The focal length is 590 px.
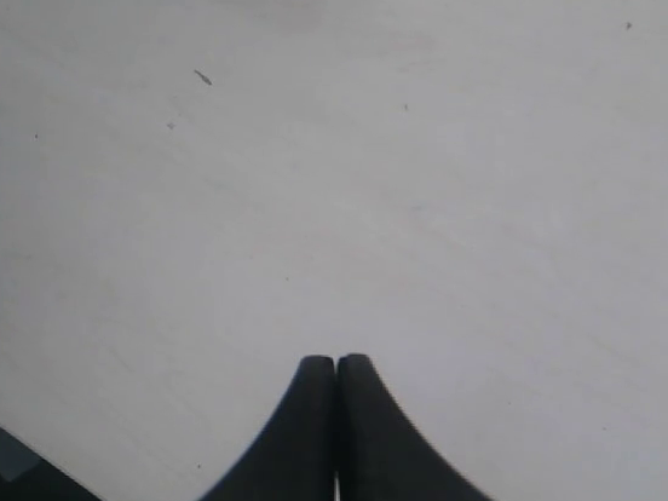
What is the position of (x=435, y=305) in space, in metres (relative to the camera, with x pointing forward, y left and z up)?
(0.280, -0.047, -0.026)

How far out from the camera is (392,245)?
290 millimetres

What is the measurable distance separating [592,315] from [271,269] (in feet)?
0.493

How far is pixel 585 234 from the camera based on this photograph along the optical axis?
270 mm

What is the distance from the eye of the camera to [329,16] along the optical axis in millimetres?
319

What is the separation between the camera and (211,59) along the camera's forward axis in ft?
1.088

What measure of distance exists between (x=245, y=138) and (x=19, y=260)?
147 millimetres

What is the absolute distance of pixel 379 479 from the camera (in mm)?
75

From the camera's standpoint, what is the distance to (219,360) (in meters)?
0.301

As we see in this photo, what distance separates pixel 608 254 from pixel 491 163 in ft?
0.214

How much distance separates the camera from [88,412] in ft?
1.026

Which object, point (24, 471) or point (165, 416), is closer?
point (165, 416)

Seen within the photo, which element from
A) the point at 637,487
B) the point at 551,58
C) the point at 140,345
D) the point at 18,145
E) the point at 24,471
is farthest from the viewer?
the point at 24,471

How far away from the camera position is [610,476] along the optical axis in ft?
0.827

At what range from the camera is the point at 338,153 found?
11.99 inches

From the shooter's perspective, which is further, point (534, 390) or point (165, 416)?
point (165, 416)

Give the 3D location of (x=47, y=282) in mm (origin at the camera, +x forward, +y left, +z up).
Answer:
(332, 158, -18)

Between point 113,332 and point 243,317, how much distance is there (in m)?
0.074

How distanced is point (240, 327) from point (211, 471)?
70 millimetres

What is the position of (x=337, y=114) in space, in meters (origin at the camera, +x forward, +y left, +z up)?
(0.308, -0.002, 0.071)

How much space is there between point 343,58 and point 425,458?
10.45 inches

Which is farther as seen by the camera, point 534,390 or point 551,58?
point 551,58

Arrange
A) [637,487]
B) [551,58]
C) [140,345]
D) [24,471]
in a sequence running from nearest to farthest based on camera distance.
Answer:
[637,487]
[551,58]
[140,345]
[24,471]
